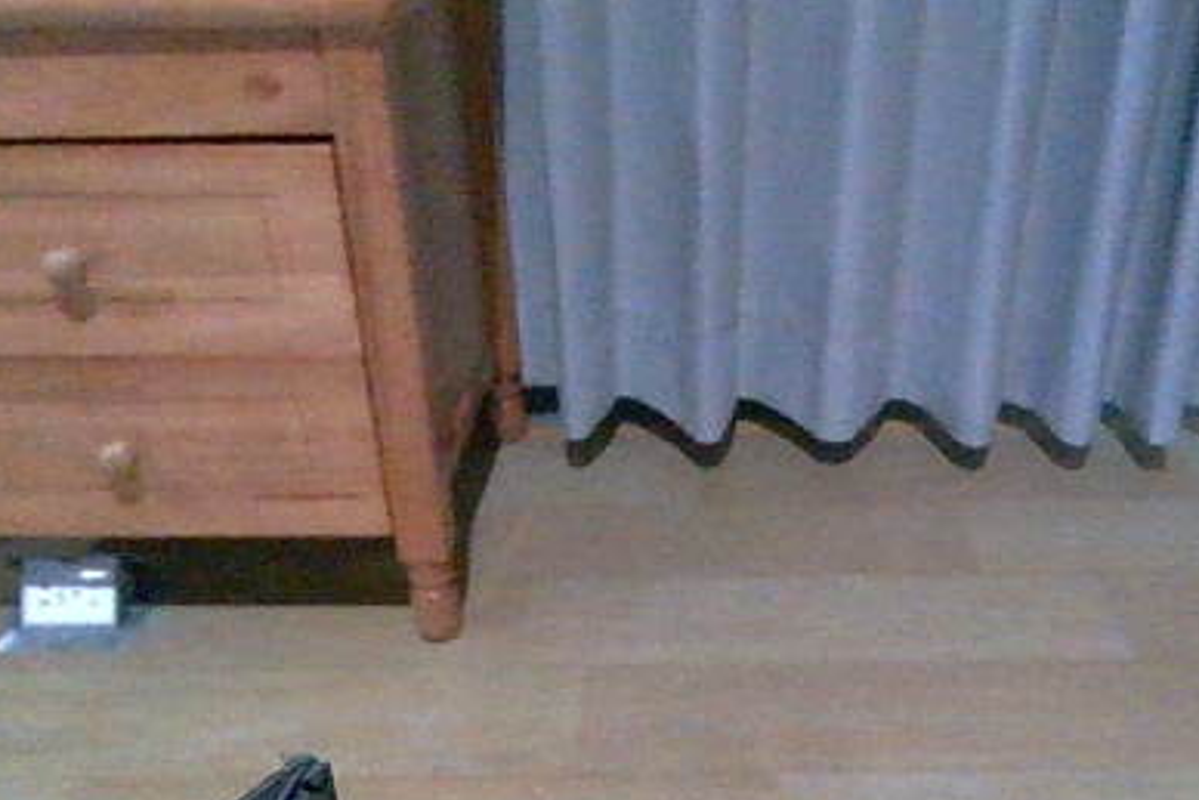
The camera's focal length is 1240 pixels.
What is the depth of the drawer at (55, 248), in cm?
83.3
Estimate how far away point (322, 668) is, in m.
0.98
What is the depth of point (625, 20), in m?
1.01
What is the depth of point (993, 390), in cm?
115.6
